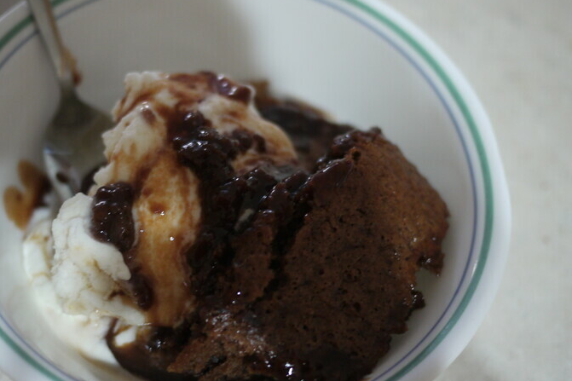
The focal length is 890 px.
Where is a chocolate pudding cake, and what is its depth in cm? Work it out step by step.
Location: (280, 251)
Opposite edges: (106, 336), (434, 190)
Apparent span = √((434 − 106)² + (336 − 190)²) = 359 px
True span ≈ 9.7 cm
Depth = focal length × true span ÷ apparent span = 890 × 9.7 ÷ 359 = 24.0 cm
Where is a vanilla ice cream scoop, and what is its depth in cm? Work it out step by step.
Location: (153, 196)
Opposite edges: (85, 314), (223, 77)
Apparent span = √((223 − 85)² + (314 − 77)²) = 274 px
True span ≈ 7.6 cm
Depth = focal length × true span ÷ apparent span = 890 × 7.6 ÷ 274 = 24.7 cm
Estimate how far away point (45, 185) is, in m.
0.290
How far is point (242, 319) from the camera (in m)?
0.238
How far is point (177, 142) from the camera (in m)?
0.250
